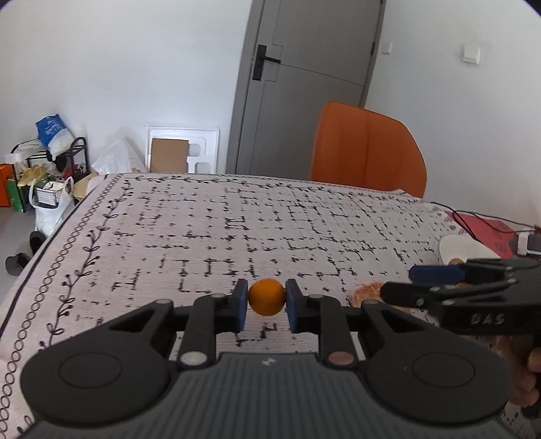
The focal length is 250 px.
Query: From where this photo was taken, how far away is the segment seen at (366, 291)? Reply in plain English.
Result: Looking through the camera, the segment seen at (366, 291) is about 22.0 centimetres away.
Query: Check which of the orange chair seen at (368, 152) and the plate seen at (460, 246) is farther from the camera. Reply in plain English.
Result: Of the orange chair seen at (368, 152) and the plate seen at (460, 246), the one farther from the camera is the orange chair.
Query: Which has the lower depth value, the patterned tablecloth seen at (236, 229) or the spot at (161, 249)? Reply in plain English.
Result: In this photo, of the patterned tablecloth seen at (236, 229) and the spot at (161, 249), the one closer to the camera is the spot at (161, 249).
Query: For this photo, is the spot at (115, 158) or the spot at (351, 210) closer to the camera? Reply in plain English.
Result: Between the spot at (351, 210) and the spot at (115, 158), the nearer to the camera turns out to be the spot at (351, 210).
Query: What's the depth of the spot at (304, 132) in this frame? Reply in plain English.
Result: The spot at (304, 132) has a depth from the camera of 158.9 centimetres.
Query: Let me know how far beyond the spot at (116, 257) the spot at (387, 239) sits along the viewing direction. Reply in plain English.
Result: Depth-wise, the spot at (387, 239) exceeds the spot at (116, 257) by 11.2 centimetres.
